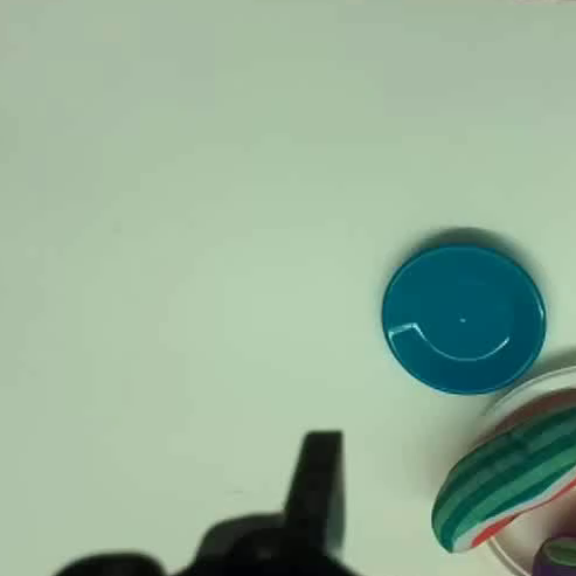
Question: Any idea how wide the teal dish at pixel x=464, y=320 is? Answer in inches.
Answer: Approximately 4.0 in

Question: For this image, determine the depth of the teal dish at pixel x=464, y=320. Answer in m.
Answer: Approximately 0.526 m

